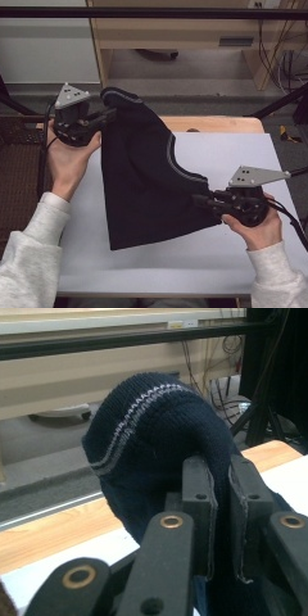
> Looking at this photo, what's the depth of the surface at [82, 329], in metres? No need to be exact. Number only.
1.2
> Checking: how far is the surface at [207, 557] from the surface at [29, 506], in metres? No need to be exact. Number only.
1.4
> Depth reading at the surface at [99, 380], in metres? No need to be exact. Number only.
1.4
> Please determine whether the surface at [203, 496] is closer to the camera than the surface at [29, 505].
yes
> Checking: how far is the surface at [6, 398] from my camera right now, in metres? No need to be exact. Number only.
1.3
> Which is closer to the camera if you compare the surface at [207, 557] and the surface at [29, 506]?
surface at [207, 557]
